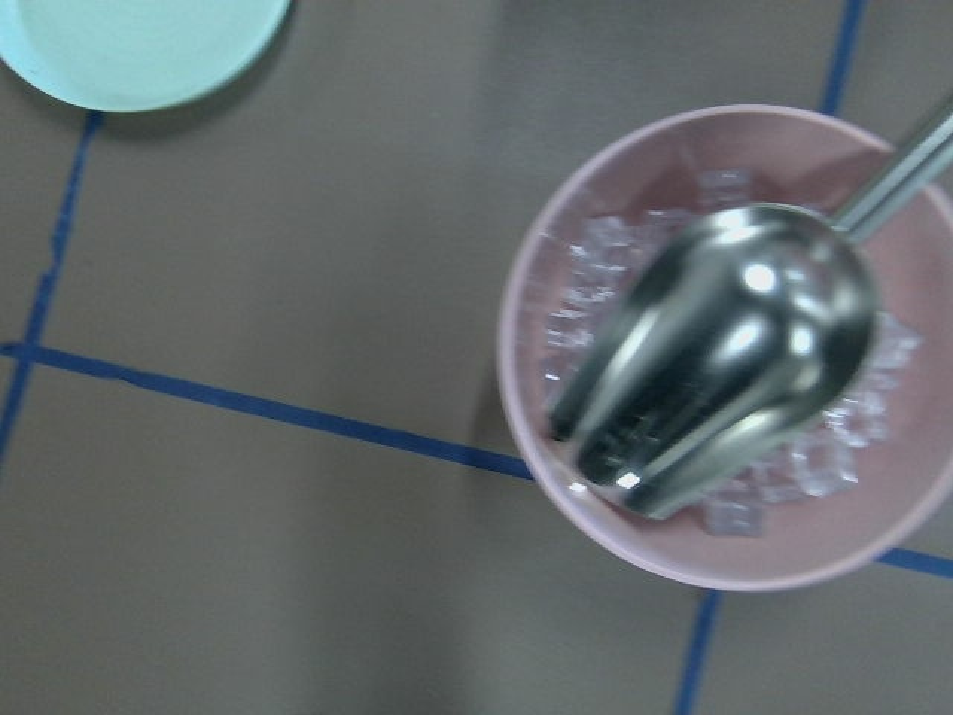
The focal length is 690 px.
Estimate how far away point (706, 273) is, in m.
0.294
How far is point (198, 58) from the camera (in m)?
0.393
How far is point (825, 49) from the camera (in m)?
0.387
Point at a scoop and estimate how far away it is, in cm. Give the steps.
Pixel: (742, 334)
Opposite edges: (700, 220), (853, 374)
Size in the image = √((853 − 700)² + (374 − 220)²) = 217 px
True size ≈ 9.1 cm
Depth = focal length × true size ÷ size in the image = 690 × 9.1 ÷ 217 = 28.9 cm
